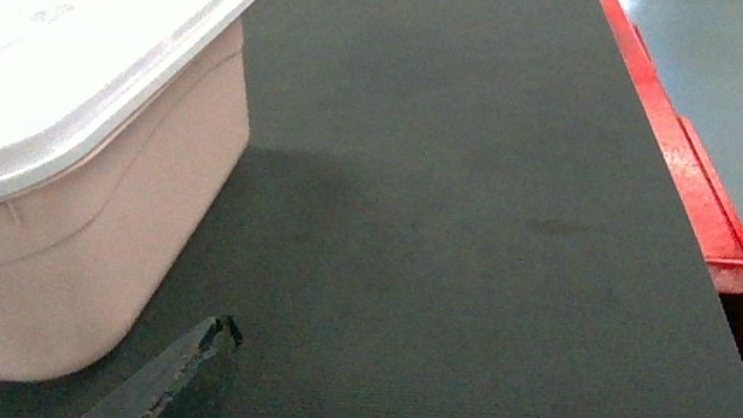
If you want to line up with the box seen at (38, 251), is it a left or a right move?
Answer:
Left.
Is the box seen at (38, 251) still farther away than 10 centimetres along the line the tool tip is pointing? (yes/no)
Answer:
Yes.
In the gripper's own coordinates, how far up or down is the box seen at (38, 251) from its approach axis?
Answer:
Down 11.0 centimetres.
